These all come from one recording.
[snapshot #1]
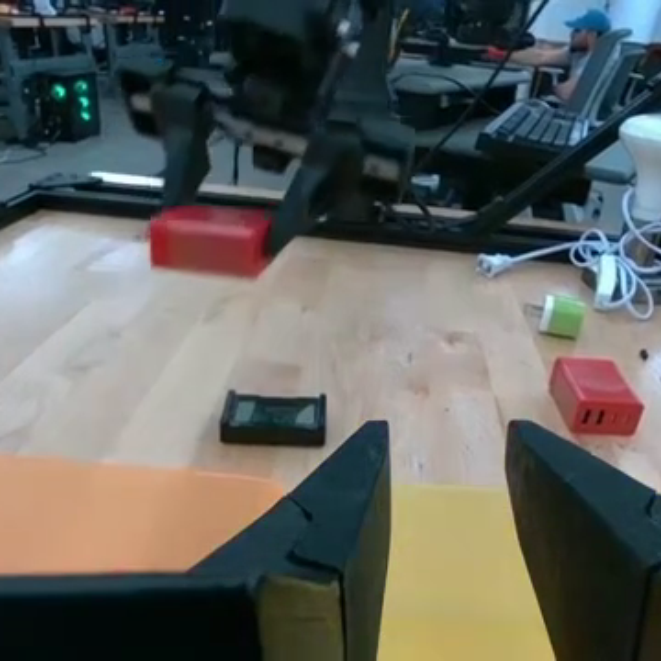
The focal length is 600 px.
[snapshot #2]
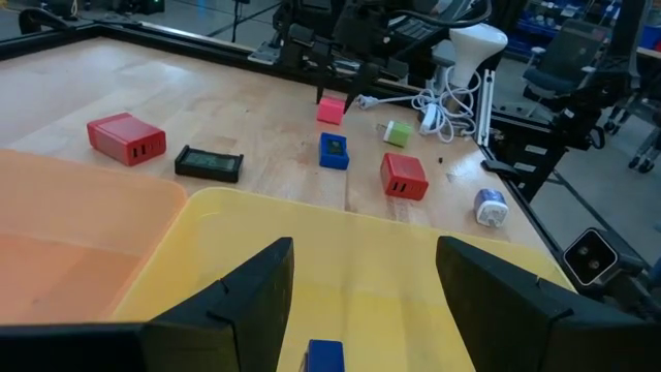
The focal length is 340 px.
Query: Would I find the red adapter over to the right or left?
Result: Left.
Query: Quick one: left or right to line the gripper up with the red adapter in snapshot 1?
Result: Right.
